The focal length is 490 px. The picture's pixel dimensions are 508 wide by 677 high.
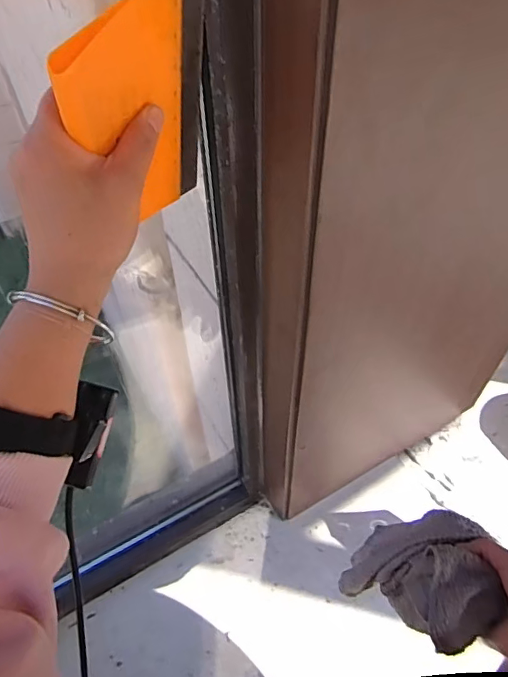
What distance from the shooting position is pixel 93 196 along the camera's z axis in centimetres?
26.7

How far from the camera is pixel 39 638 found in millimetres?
254

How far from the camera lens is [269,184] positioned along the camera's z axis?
396mm

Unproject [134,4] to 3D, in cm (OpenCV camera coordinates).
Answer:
(-6.1, -17.0, 25.0)

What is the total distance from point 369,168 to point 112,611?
0.775 metres

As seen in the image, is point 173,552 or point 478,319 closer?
point 478,319

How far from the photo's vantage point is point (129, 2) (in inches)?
9.74

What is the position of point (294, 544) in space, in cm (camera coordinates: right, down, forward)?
(7.1, 36.2, 85.8)

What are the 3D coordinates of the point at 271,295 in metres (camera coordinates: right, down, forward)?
(0.018, -0.043, 0.490)

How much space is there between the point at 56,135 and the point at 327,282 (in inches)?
10.06

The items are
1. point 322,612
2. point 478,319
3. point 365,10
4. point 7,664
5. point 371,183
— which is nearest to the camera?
point 7,664

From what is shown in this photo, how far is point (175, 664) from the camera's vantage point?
75.8cm

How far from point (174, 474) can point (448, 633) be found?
602 mm

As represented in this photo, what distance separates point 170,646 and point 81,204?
0.754m

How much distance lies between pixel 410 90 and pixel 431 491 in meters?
0.781

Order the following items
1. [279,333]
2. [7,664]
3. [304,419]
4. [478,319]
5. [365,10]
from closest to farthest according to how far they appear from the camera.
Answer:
[7,664] < [365,10] < [279,333] < [304,419] < [478,319]

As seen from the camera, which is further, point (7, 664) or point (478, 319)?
point (478, 319)

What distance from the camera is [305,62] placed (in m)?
0.300

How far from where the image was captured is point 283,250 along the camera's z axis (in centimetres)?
42.6

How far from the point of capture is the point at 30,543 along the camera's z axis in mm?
264

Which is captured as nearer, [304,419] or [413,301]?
[413,301]

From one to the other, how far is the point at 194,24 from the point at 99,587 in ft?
2.675

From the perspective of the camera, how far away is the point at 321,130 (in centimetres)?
32.2
